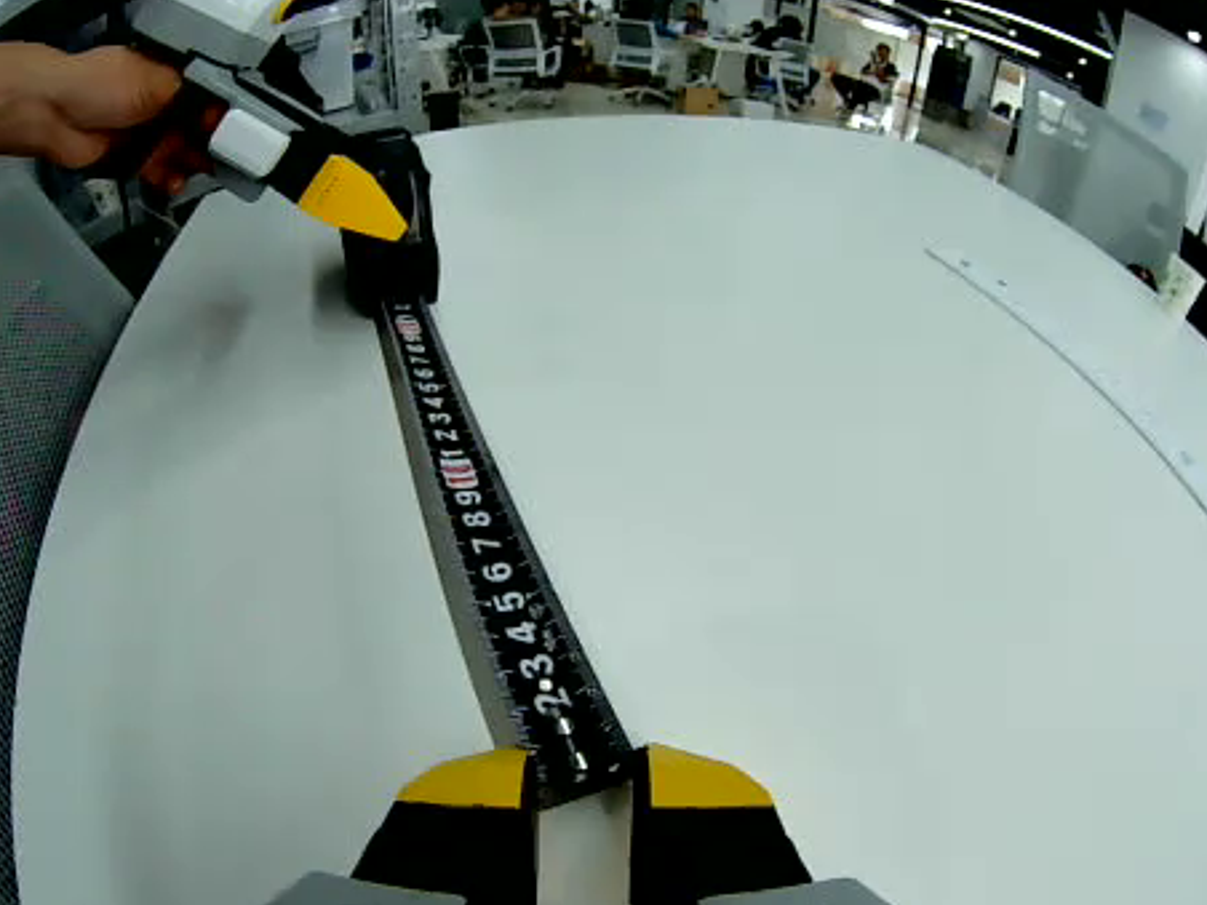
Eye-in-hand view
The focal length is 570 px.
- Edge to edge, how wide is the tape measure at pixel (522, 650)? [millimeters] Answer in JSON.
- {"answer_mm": 26}
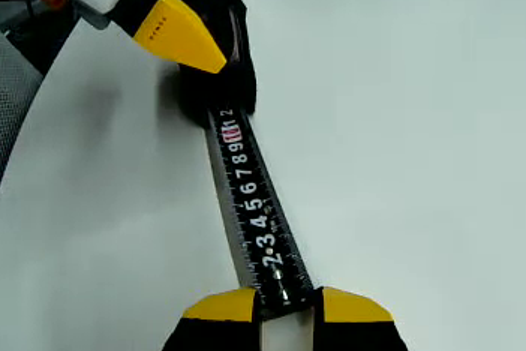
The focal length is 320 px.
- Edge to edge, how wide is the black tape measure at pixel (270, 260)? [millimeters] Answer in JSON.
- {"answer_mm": 25}
